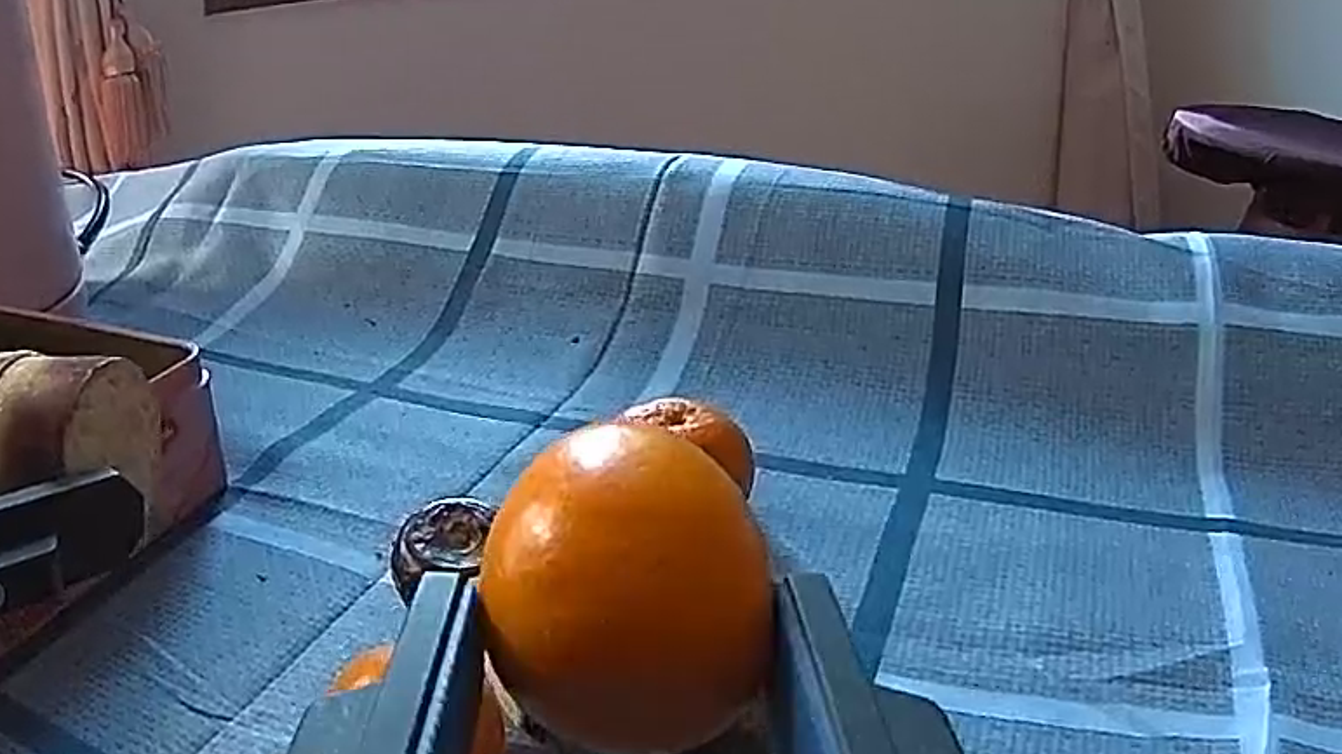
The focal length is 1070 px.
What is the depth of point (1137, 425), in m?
0.36
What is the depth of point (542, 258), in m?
0.47
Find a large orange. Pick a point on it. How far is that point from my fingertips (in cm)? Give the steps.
Where the fingertips would meet: pixel (622, 623), depth ≈ 12.9 cm
Large orange: pixel (625, 594), depth ≈ 10.8 cm
Ahead = object depth − fingertip depth = 10.8 − 12.9 = -2.1 cm
Right of the fingertips ≈ 0.0 cm
Down from the fingertips ≈ -0.9 cm
Total distance = √(ahead² + right² + down²) = √((-2.1)² + 0.0² + (-0.9)²) = 2.3 cm
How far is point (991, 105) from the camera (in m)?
2.14
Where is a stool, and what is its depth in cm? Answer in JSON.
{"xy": [1321, 178], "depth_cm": 160.6}
